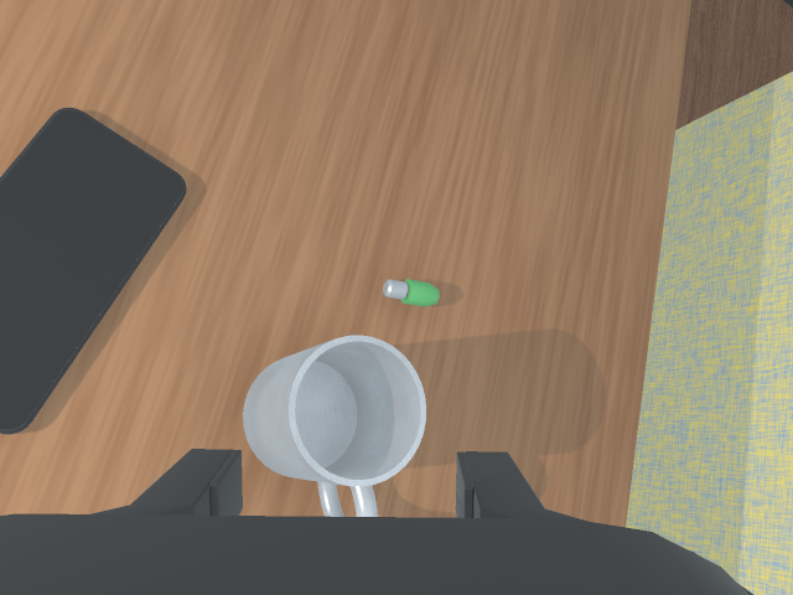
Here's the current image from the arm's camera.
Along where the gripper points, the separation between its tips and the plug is 28 cm.
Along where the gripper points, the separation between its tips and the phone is 21 cm.
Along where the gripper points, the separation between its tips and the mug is 24 cm.
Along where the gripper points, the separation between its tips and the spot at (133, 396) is 20 cm.
